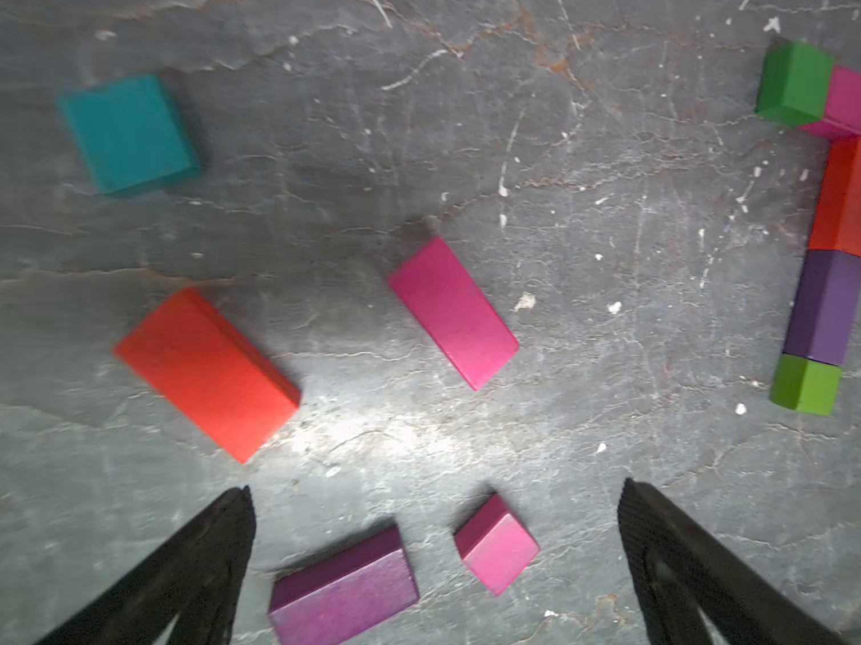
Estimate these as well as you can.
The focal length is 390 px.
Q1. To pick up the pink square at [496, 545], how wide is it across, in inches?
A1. 1.3 inches

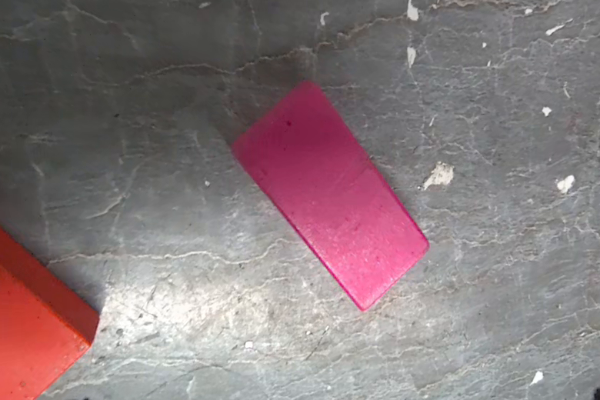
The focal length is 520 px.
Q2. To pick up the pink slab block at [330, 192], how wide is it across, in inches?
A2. 1.1 inches

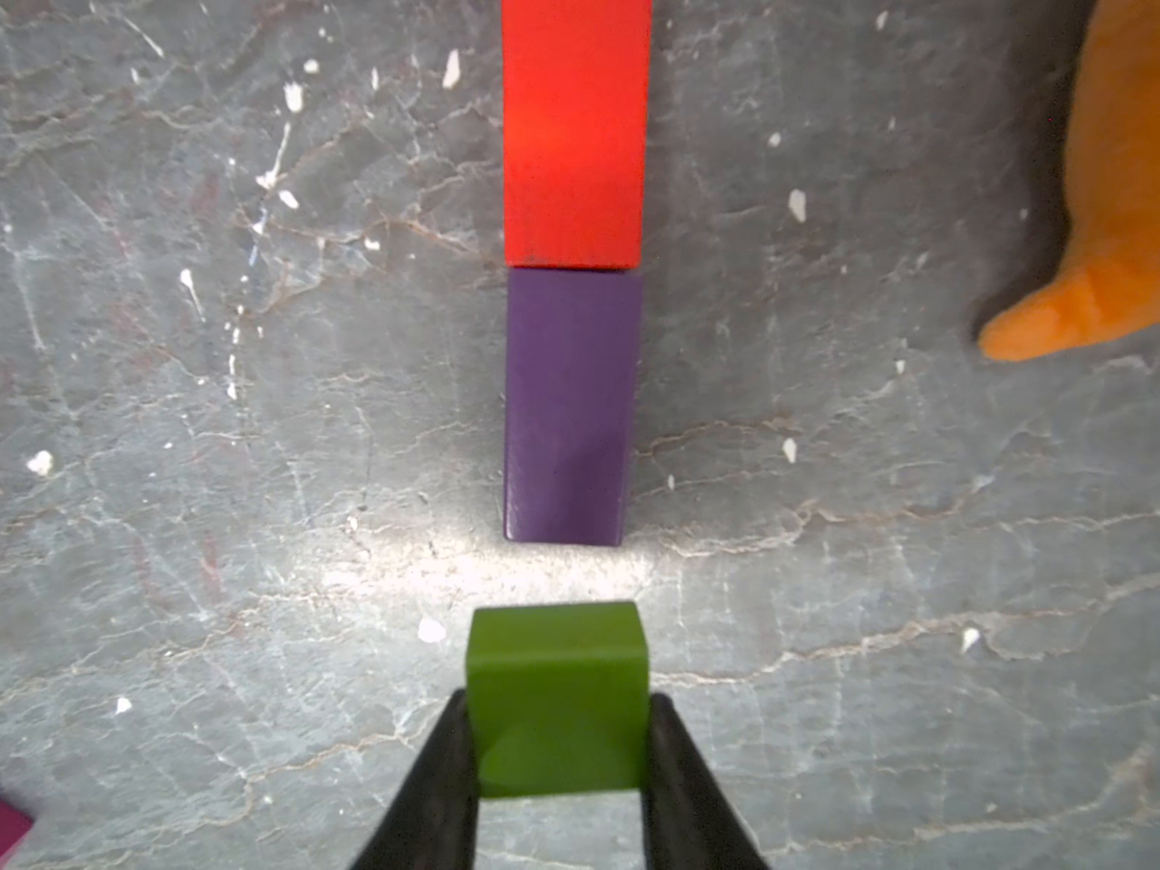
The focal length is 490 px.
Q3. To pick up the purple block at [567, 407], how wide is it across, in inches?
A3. 1.2 inches

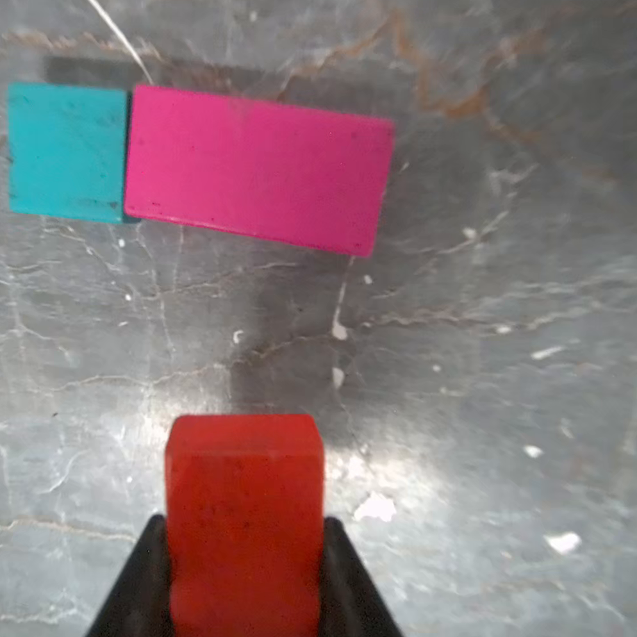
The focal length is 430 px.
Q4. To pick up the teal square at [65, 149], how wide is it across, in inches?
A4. 1.2 inches

